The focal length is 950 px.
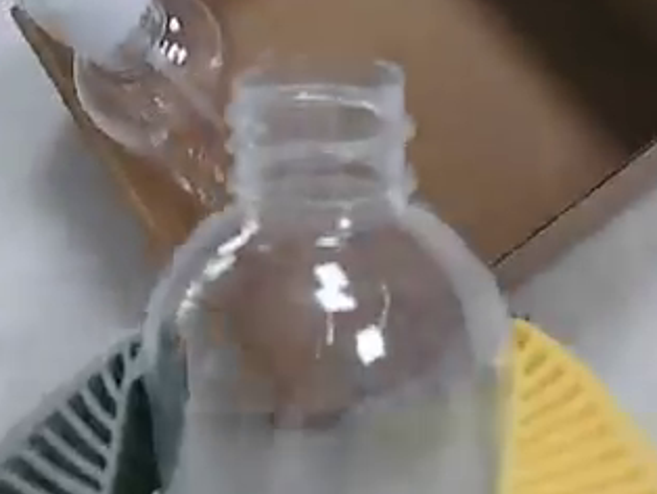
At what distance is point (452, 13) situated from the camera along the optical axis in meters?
0.28

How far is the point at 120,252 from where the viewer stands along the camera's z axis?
0.29 meters

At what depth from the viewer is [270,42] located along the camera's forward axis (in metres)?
0.29

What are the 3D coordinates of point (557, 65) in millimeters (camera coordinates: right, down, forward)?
(66, -52, 276)

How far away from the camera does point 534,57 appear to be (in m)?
0.28

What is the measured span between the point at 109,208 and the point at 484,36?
0.411ft

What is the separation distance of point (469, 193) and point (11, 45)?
0.520 feet

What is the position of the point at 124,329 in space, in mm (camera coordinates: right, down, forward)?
(-61, 25, 284)

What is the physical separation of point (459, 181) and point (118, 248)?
10.5 cm

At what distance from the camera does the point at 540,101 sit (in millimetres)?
275

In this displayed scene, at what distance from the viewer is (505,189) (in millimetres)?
273

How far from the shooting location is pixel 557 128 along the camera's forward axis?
273 mm

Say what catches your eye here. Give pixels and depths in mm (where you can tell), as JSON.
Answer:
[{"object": "clear bottle", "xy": [327, 285]}, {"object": "cardboard box", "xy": [440, 53], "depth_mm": 281}]

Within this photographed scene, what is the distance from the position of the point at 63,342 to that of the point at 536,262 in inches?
5.52

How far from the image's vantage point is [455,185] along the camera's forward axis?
0.901 feet
